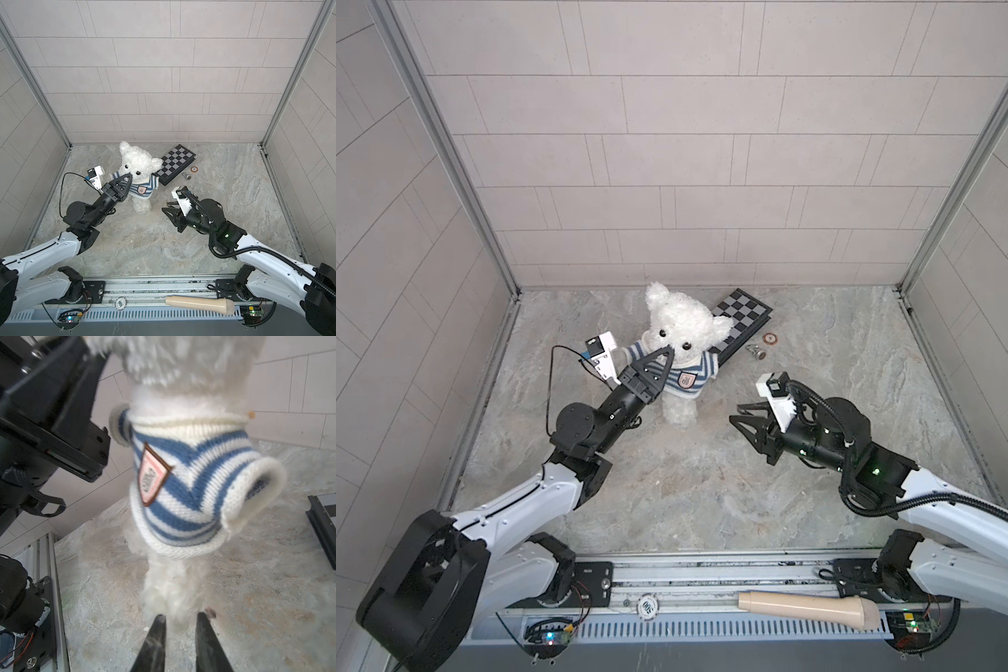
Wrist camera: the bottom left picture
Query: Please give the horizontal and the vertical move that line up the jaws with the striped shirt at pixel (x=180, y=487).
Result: right by 3 mm, then up by 54 mm
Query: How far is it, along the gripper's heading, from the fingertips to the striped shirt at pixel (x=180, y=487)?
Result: 38 mm
